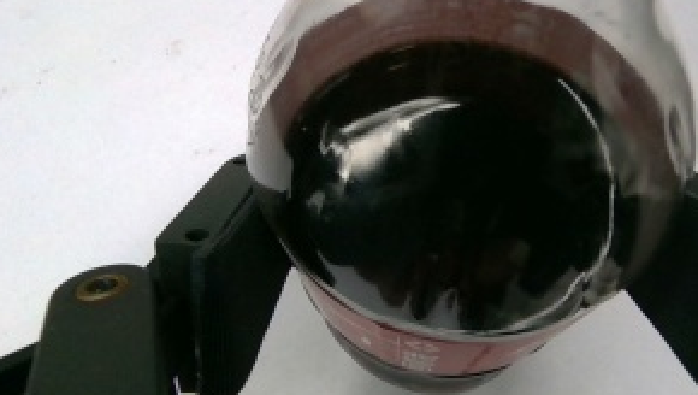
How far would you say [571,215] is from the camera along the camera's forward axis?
0.066 meters

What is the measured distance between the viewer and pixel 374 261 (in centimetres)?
7.0

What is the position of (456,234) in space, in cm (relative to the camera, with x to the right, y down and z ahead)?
(1.4, 0.5, 6.6)

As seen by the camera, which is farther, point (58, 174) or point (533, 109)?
point (58, 174)

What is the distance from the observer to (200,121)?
241 mm

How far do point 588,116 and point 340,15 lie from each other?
3.6cm

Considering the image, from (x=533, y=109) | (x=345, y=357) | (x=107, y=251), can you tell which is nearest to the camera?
(x=533, y=109)

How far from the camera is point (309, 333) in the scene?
193 millimetres

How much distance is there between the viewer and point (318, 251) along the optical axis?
0.074 m

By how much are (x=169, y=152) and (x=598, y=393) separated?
19.4cm

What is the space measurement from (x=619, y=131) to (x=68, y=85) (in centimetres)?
25.5

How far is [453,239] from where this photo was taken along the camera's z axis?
0.218 feet

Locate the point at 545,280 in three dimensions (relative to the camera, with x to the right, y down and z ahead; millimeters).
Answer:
(26, 11, 68)

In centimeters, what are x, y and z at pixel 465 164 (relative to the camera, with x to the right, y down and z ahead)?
(1.5, -0.4, 6.5)

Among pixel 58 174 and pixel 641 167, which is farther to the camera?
pixel 58 174

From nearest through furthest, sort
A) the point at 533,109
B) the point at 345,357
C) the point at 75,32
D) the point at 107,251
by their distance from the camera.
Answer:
the point at 533,109 < the point at 345,357 < the point at 107,251 < the point at 75,32

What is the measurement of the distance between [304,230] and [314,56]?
24 mm

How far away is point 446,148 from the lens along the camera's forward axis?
2.56 inches

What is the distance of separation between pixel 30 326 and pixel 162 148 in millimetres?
82

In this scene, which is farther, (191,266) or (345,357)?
(345,357)

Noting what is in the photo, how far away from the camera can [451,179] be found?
0.065 metres

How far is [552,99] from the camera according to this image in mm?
64

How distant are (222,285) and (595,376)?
0.498 ft
